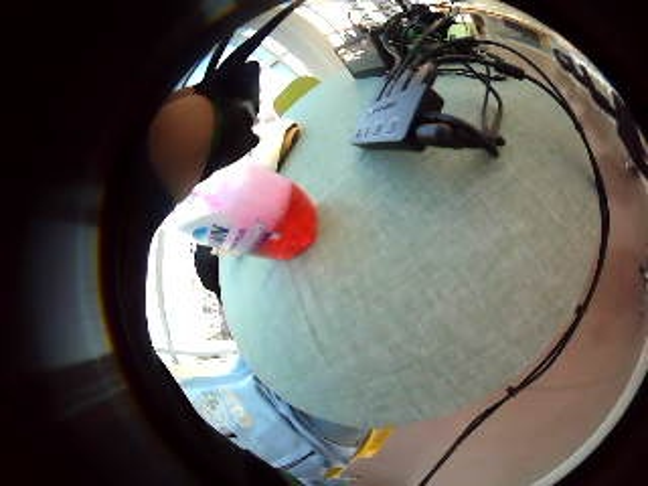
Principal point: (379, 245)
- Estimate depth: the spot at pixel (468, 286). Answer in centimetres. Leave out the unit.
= 7.2
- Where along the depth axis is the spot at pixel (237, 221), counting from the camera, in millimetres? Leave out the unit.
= 76
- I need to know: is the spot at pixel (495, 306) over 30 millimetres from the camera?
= yep
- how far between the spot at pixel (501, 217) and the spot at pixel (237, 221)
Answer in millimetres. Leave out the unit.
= 149
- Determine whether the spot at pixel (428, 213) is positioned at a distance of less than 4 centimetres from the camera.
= nope
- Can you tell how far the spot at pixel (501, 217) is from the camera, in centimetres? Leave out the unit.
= 6.9
